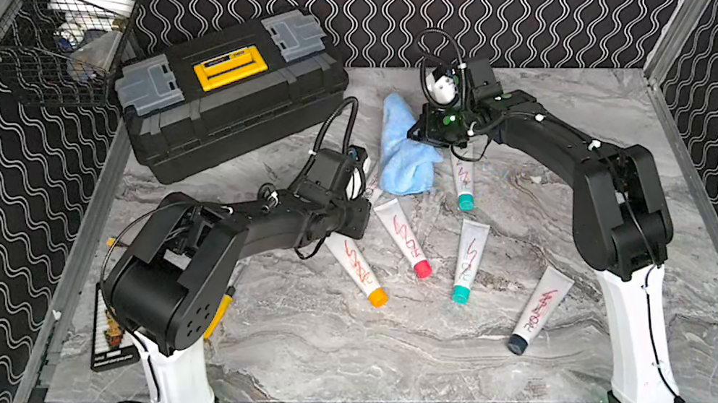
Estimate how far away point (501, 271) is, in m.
0.931
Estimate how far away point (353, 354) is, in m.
0.846
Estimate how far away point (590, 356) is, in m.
0.841
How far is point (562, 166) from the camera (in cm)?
64.4
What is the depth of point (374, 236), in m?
0.975
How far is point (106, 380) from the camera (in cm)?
82.2
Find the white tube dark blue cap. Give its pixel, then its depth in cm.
(556, 284), 91.2 cm
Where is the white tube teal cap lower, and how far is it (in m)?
(472, 239), 0.953 m
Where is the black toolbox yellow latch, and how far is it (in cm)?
(232, 94), 96.3 cm
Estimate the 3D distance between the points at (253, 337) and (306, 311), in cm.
9.2
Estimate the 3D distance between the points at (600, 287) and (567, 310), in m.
0.283
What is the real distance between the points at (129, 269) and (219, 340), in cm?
40.1
